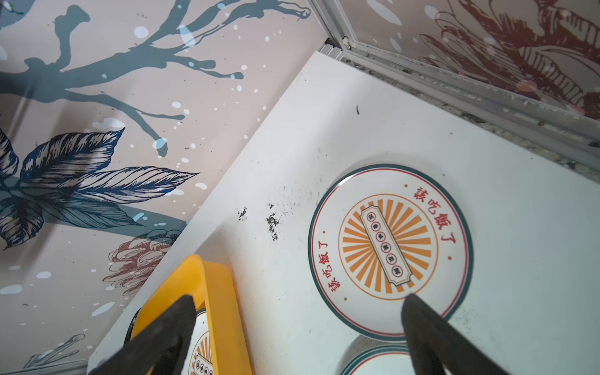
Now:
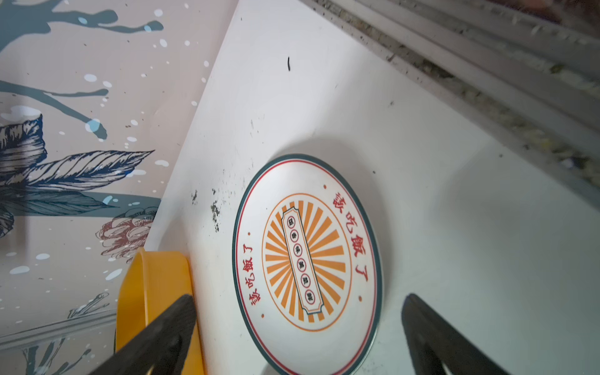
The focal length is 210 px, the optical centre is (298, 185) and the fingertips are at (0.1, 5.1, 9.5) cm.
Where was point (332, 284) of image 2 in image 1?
[419, 256]
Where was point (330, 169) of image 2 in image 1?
[412, 171]
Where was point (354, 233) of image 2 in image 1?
[437, 213]
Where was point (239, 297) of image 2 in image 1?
[319, 285]
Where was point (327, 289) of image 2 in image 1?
[414, 261]
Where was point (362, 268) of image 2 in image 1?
[449, 236]
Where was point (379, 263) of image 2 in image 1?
[467, 227]
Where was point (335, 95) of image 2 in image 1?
[402, 129]
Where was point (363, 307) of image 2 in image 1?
[454, 263]
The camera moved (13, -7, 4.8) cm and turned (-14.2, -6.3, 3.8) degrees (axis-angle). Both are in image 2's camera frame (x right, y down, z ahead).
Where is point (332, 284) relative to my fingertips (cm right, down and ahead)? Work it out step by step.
Match in image 1: (419, 256)
Lens distortion: small
Corrected for the turn = (419, 256) rotated by (14.2, 6.3, -3.8) degrees = (448, 195)
Disparity in x = 448 - 332 = 116 px
Pixels from centre = 448 - 298 = 150 px
Depth = (focal length × move right - pixels from centre × move ahead) / disparity = (210 × 13 - 150 × 4.8) / 116 = (2730 - 720) / 116 = 2010 / 116 = 17.3 cm
Right of the camera ≈ 2.8 cm
Down from the camera ≈ 7.6 cm
Offset = (right, down, depth) - fingertips = (2.8, 7.6, 17.3) - (0.1, 5.1, 9.5) = (2.7, 2.5, 7.8) cm
Between the fingers? no
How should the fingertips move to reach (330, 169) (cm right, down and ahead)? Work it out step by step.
Match in image 1: (412, 171)
Lens distortion: small
Corrected for the turn = (412, 171) rotated by (14.2, 6.3, -3.8) degrees = (448, 104)
Disparity in x = 448 - 330 = 118 px
Pixels from centre = 448 - 298 = 150 px
Depth = (focal length × move right - pixels from centre × move ahead) / disparity = (210 × 13 - 150 × 4.8) / 118 = (2730 - 720) / 118 = 2010 / 118 = 17.0 cm
Right of the camera = (x - centre x) × depth / focal length = (330 - 298) × 17.0 / 210 = 2.6 cm
Down from the camera = (y - centre y) × depth / focal length = (169 - 185) × 17.0 / 210 = -1.3 cm
Offset = (right, down, depth) - fingertips = (2.6, -1.3, 17.0) - (0.1, 5.1, 9.5) = (2.5, -6.4, 7.5) cm
Between the fingers? no
